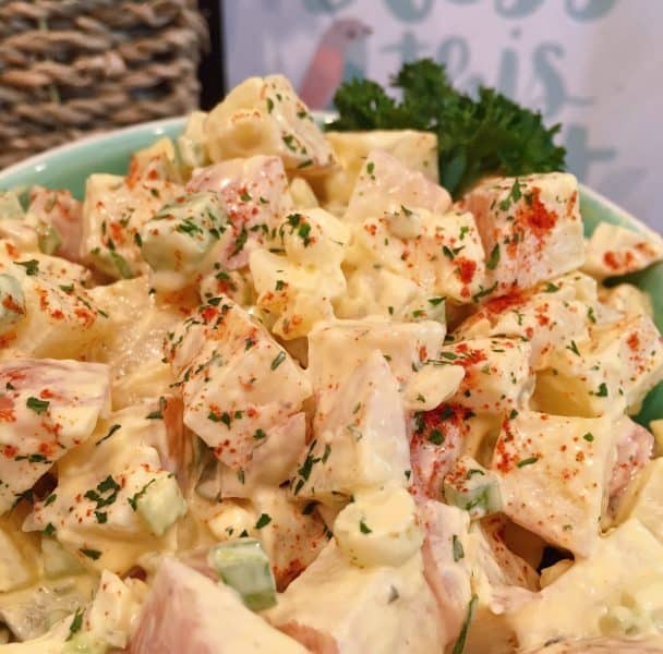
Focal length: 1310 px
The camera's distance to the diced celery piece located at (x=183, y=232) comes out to 248 millimetres.
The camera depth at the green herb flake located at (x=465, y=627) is 219 millimetres.
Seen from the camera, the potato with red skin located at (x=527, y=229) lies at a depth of 264 millimetres.
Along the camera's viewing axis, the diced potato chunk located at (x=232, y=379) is 229 millimetres out.
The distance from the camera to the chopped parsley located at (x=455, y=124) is 298 millimetres.
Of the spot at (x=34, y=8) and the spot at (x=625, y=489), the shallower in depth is the spot at (x=625, y=489).
